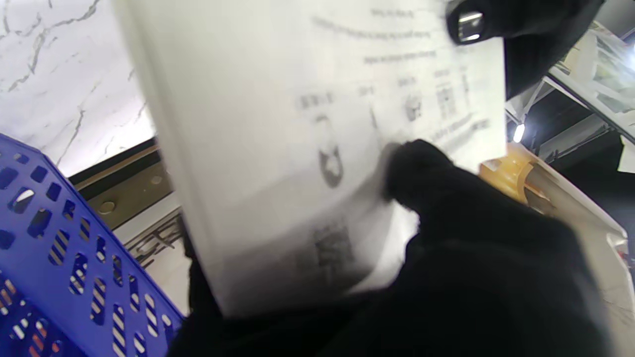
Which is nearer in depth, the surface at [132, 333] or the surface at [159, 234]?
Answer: The surface at [132, 333].
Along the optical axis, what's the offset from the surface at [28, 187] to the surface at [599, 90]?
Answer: The surface at [599, 90] is 31.4 inches farther back.
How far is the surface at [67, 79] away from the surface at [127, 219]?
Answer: Best guess: 9.2 inches.
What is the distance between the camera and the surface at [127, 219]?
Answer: It's roughly 16.1 inches from the lens.
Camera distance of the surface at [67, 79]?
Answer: Looks like 9.5 inches.
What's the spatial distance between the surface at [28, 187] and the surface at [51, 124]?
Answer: About 4.0 inches.
